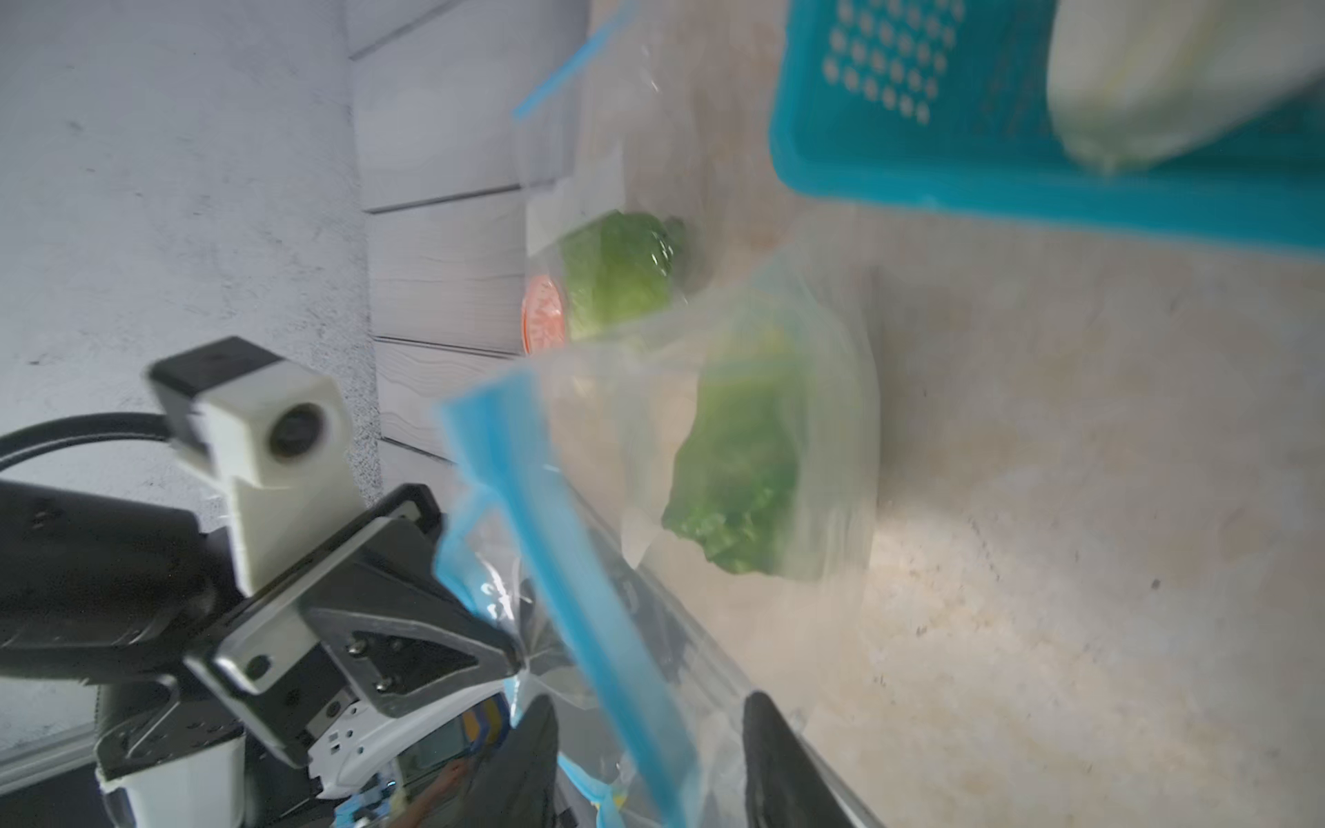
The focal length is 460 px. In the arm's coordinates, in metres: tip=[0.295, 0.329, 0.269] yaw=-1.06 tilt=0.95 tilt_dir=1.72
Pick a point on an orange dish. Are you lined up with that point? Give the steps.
Orange dish: pixel (541, 314)
Going straight down, the gripper lands at: (1034, 491)
Error right in the picture ≈ -0.400 m
Error up in the picture ≈ 0.103 m
Picture right, in the arm's axes = (cos(yaw), sin(yaw)) = (cos(-1.06), sin(-1.06)) = (0.489, -0.872)
Picture up, in the arm's axes = (-sin(yaw), cos(yaw)) = (0.872, 0.489)
Move = error right * picture right + error up * picture up = -0.400 * (0.489, -0.872) + 0.103 * (0.872, 0.489) = (-0.106, 0.399) m
Target = tip + move = (0.295, 0.329) + (-0.106, 0.399) = (0.189, 0.728) m
Length of the move = sqrt((-0.106)^2 + 0.399^2) = 0.413 m
Lined up (within 0.02 m)? 0.413 >= 0.02, so no
